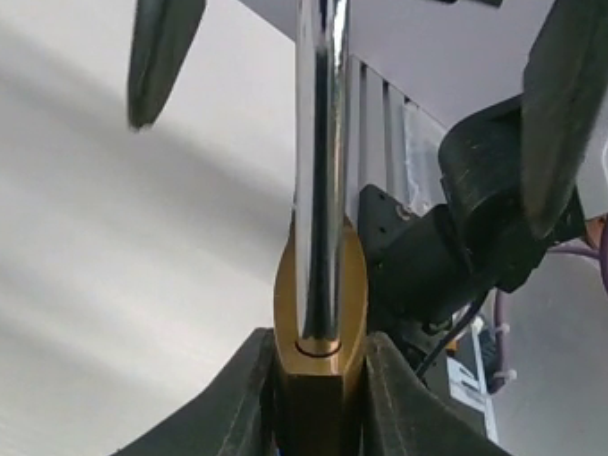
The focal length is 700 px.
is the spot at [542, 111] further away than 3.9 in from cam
yep
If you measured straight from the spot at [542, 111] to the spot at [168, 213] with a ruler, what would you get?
10.2 in
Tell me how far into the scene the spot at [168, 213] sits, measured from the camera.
15.3 in
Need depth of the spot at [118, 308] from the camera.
12.8 in
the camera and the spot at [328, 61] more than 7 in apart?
nope
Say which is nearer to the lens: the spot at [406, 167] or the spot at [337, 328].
the spot at [337, 328]
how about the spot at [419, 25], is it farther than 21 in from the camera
yep
